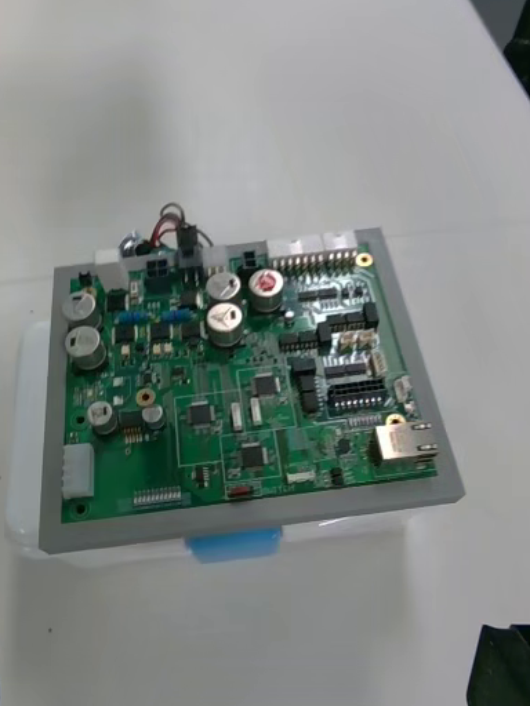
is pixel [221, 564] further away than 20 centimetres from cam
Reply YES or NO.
YES

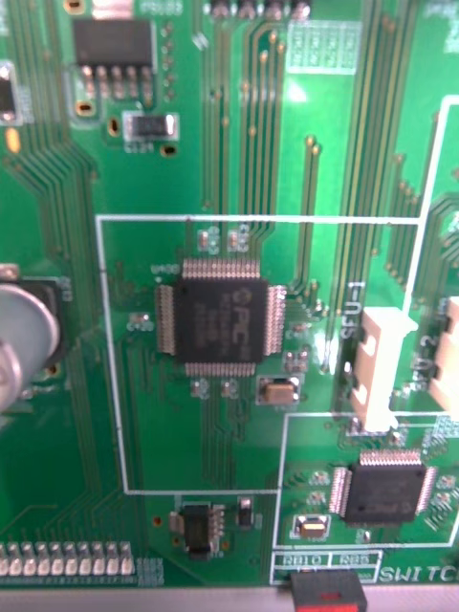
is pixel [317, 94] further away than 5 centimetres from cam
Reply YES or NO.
NO

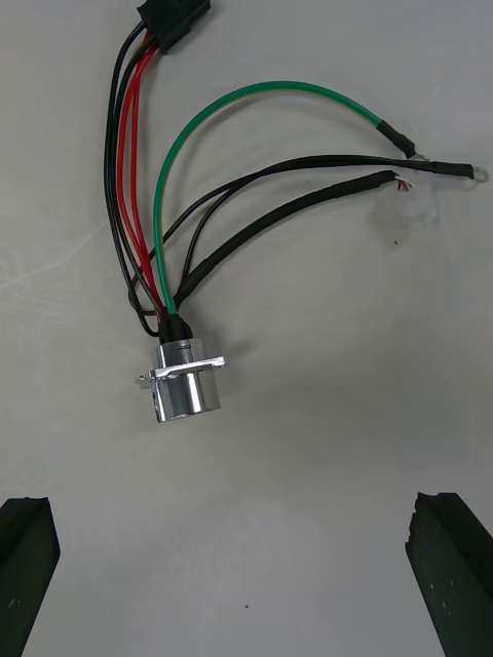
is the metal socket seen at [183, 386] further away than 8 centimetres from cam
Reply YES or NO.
YES

